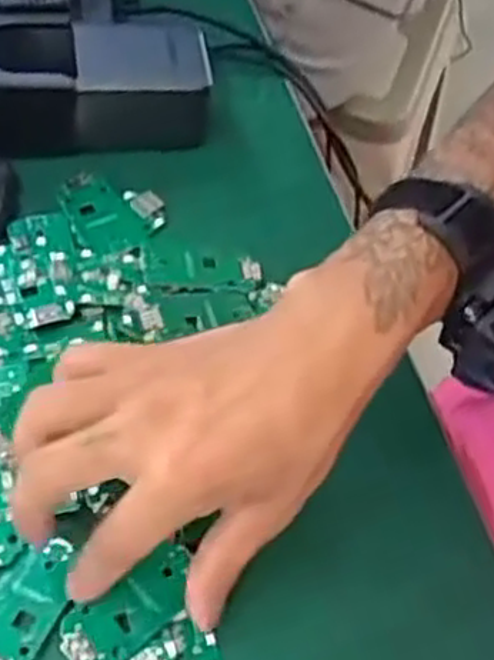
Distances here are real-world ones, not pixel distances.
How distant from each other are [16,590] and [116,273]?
0.165m

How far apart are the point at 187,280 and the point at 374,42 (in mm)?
497

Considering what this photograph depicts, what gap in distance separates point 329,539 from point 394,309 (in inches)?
4.92

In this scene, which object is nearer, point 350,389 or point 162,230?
point 350,389

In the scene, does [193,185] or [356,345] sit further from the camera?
[193,185]

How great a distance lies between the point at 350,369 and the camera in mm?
362

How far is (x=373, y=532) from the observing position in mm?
442

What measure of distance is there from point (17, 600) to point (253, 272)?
0.682 feet

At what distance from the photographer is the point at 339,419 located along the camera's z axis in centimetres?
36.1

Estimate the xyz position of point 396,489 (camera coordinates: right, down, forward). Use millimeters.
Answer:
(71, 76, 448)

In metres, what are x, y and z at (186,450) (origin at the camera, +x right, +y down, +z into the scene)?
(-0.022, 0.044, 0.340)

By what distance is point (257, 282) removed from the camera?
500 mm

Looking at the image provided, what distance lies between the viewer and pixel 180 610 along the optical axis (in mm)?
397

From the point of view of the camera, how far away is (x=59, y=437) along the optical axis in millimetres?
357

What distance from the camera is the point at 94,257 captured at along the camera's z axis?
0.482 meters

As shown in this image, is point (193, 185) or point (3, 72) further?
point (193, 185)

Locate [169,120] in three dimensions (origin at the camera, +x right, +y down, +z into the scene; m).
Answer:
(-0.045, -0.120, 0.534)

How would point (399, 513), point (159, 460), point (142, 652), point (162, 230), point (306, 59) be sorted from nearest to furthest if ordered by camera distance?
point (159, 460) → point (142, 652) → point (399, 513) → point (162, 230) → point (306, 59)

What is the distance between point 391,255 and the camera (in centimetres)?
38.9

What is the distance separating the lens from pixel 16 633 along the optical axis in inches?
15.08

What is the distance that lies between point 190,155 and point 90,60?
0.080m

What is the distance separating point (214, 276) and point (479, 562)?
0.192 m

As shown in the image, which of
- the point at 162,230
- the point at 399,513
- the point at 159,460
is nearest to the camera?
the point at 159,460
